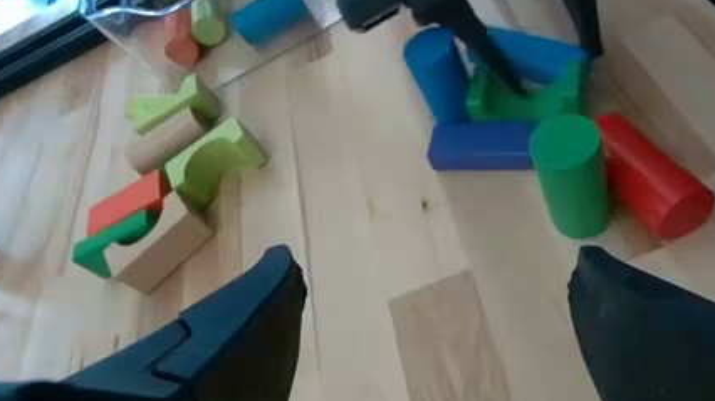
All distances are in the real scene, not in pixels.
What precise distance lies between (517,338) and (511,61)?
0.511 ft

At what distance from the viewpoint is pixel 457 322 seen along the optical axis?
26.3cm

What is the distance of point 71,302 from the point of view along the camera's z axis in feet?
1.297

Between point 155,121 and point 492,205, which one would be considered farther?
point 155,121

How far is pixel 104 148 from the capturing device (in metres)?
0.495

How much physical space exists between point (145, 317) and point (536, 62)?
287 mm

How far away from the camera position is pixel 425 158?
32.9cm

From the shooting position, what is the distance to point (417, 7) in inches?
10.92

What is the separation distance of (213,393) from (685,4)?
0.351m

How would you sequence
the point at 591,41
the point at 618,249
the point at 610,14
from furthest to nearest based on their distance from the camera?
the point at 610,14 → the point at 591,41 → the point at 618,249

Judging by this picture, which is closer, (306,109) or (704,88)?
(704,88)

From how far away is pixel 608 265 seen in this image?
0.092 meters

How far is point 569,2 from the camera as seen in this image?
28.6cm

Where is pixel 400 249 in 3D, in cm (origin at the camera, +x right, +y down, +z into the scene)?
(2.4, 2.7, 30.1)

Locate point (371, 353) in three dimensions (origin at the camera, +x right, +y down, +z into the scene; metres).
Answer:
(0.007, 0.076, 0.274)

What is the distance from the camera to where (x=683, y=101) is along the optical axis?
0.899 feet

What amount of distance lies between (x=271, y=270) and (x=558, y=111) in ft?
0.785

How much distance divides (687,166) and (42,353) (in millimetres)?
410

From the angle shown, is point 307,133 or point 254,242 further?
point 307,133

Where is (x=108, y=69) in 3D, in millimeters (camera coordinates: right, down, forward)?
(-264, -139, 584)

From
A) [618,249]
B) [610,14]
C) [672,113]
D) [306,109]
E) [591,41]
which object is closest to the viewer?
[618,249]

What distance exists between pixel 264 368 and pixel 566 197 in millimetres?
185

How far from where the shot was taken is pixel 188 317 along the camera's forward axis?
7.5cm
